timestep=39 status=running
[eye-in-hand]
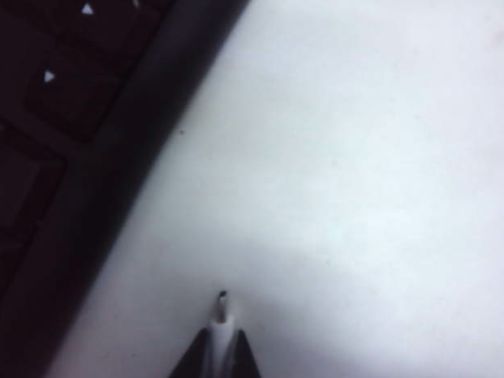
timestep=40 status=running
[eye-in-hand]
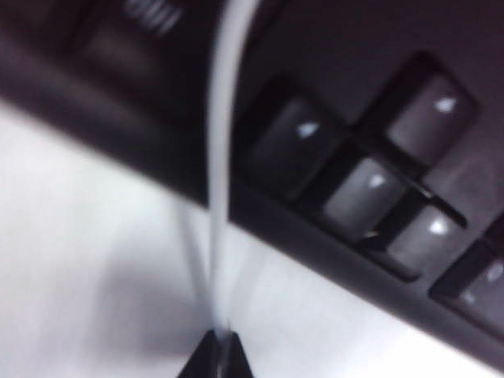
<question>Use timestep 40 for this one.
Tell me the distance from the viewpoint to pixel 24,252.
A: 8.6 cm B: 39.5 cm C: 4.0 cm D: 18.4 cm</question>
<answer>A</answer>
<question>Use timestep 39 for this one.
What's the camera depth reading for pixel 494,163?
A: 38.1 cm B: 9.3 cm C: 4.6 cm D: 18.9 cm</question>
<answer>B</answer>
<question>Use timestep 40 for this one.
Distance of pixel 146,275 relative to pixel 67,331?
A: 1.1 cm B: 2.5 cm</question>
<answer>B</answer>
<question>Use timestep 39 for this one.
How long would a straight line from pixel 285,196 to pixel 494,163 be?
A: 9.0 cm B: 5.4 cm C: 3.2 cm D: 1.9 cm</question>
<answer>B</answer>
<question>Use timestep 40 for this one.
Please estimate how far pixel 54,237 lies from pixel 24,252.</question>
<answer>0.8 cm</answer>
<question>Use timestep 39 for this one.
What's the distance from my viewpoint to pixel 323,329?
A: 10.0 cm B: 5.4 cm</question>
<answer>A</answer>
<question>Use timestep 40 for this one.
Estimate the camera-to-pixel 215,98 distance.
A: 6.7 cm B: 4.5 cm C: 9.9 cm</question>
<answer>A</answer>
